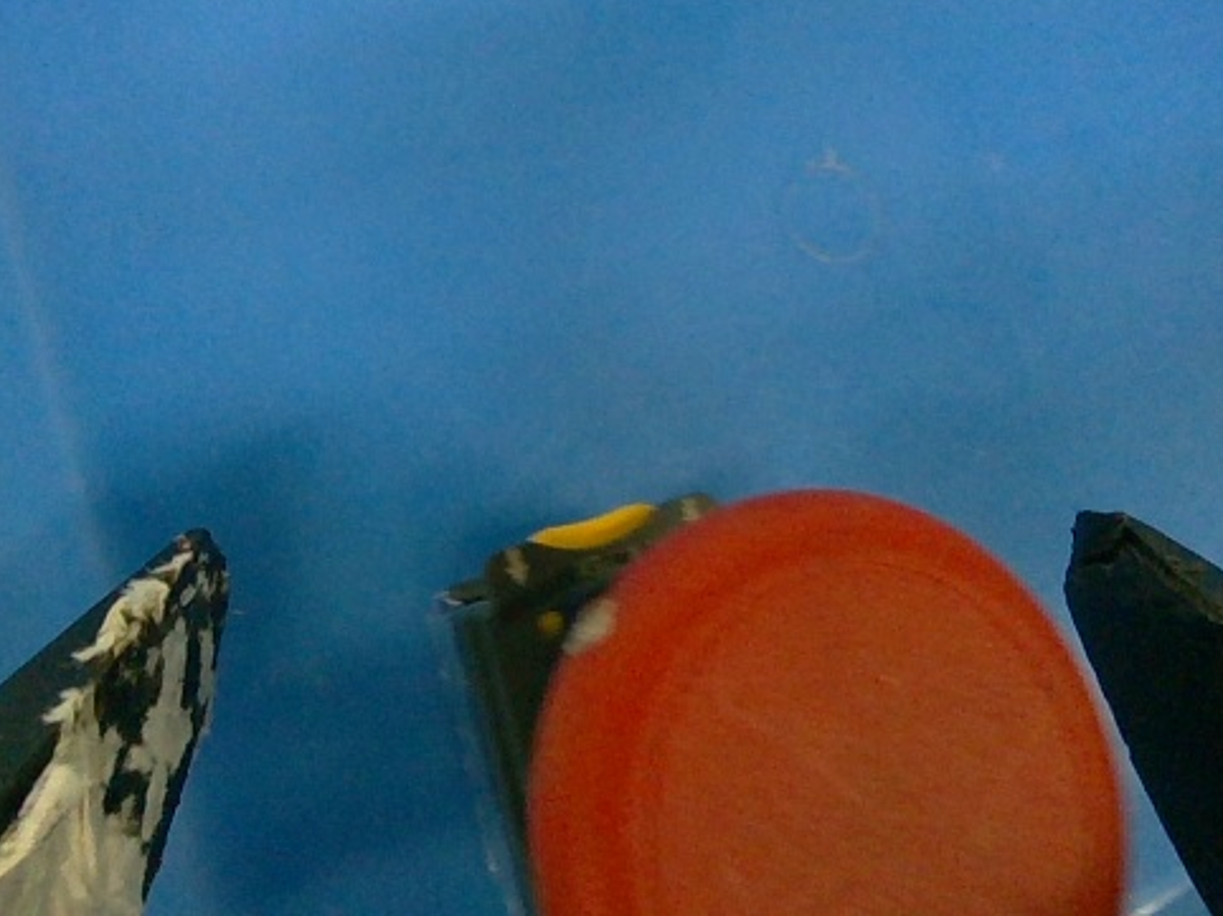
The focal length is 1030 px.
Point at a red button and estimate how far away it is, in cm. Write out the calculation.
Position in the image: (825, 716)
Edge pixels: (546, 702), (1097, 702)
Apparent size = 1097 - 546 = 551 px
Physical size ~ 3.6 cm
Depth = focal length * physical size / apparent size = 1030 * 3.6 / 551 = 6.7 cm
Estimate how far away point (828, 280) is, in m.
0.153
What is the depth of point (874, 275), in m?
0.155
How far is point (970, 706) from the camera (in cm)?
6.3
